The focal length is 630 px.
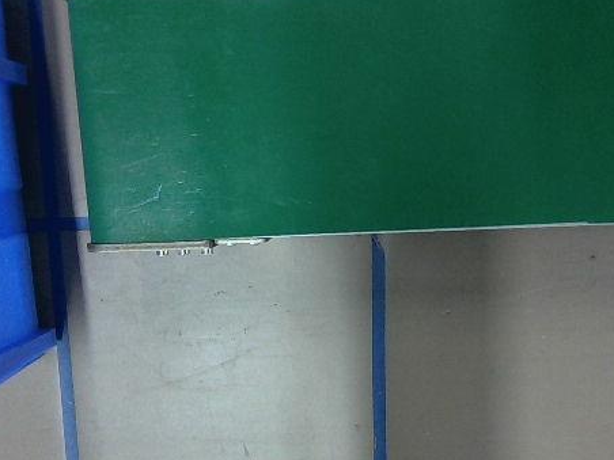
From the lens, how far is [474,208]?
39.3cm

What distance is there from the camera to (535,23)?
0.38 metres

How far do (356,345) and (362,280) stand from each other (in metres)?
0.05

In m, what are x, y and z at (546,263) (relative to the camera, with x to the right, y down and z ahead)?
(0.179, 0.025, 0.463)

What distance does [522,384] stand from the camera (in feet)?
1.55

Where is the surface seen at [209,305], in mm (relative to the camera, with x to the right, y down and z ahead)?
(-73, 58, 477)

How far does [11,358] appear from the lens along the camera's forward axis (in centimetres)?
41.7

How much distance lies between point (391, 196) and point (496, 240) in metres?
0.12

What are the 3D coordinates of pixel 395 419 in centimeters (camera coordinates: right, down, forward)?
(6.9, 14.7, 47.8)

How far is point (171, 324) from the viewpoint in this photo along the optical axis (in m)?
0.48

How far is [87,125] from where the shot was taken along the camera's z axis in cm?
39.8

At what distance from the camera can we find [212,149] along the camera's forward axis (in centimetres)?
39.7

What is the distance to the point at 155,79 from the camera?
39.5 centimetres

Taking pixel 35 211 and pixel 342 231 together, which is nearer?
pixel 342 231

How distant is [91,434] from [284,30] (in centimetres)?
33.5

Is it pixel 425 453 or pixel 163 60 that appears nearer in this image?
pixel 163 60

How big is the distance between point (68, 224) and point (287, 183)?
183 mm

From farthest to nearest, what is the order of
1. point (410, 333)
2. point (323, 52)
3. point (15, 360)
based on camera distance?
point (410, 333)
point (15, 360)
point (323, 52)

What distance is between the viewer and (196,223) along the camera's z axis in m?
0.40

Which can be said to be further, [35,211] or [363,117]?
[35,211]

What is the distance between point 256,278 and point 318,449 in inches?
5.64

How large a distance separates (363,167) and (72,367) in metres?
0.27

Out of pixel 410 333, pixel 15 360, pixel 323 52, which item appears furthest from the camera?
pixel 410 333
